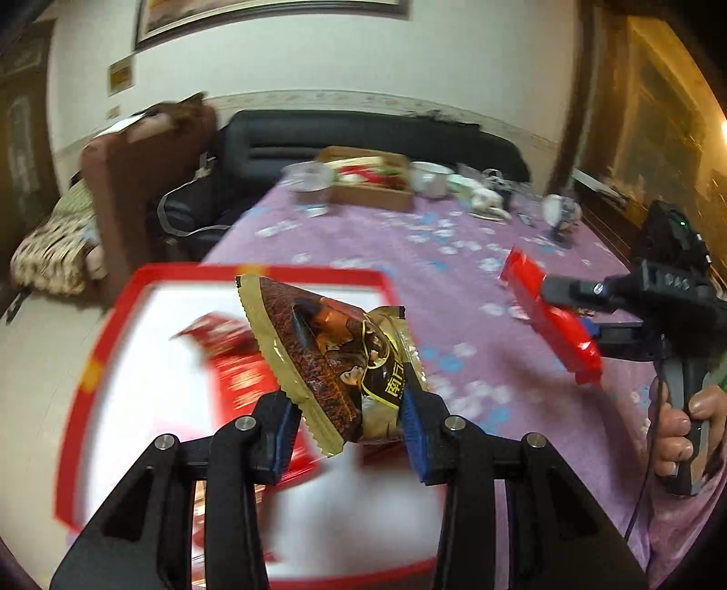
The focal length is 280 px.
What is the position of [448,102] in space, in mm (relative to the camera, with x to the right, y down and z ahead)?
(605, -1197, 1327)

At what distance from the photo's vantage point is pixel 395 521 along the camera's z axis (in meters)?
0.13

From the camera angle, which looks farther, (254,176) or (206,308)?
(254,176)

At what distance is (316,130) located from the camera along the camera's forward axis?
1.30 meters

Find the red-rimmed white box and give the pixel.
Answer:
(86, 376)

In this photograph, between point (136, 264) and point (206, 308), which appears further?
point (136, 264)

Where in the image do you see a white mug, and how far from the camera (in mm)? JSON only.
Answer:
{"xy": [430, 179], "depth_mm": 503}

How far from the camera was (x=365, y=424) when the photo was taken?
0.321ft

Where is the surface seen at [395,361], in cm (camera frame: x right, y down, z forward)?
(1.9, 2.6, 11.5)

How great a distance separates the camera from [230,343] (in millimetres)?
186

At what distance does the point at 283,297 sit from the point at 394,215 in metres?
0.39

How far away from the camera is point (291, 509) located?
0.429ft

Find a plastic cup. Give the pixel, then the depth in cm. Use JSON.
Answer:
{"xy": [311, 181], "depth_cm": 39.7}

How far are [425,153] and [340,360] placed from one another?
1.51 m

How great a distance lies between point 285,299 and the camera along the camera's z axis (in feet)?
0.34

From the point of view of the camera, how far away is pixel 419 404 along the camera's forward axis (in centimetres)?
8.7

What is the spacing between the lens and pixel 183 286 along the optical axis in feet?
0.85

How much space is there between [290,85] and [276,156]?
529 millimetres

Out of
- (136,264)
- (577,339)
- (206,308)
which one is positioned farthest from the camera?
(136,264)

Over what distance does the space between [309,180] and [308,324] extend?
34.9 cm
